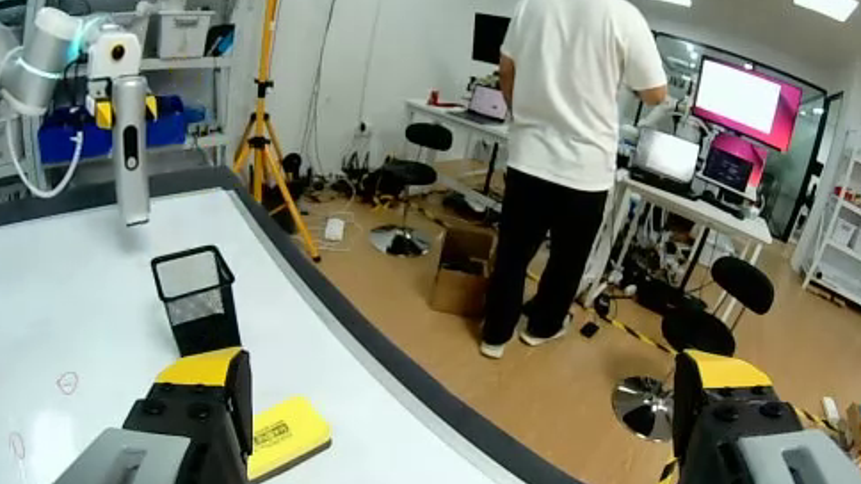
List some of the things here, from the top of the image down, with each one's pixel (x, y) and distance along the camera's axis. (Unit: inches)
black monitor: [490, 31]; 96.2 in
white storage bin: [182, 34]; 51.0 in
laptop: [486, 104]; 93.7 in
black office chair: [401, 239]; 85.9 in
black mesh pen holder: [193, 285]; 12.3 in
cardboard box: [459, 287]; 64.4 in
black office chair: [644, 404]; 47.9 in
yellow sponge eraser: [285, 435]; 9.1 in

